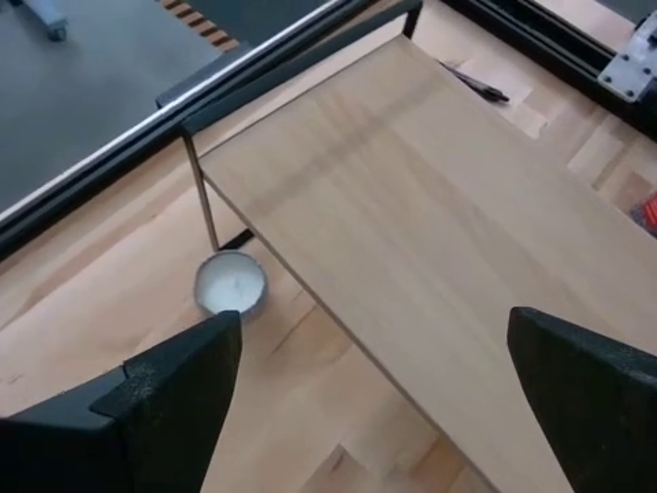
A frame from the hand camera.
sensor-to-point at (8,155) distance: 52 in
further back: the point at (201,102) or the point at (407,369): The point at (201,102)
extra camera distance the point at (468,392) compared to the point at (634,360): 6 in
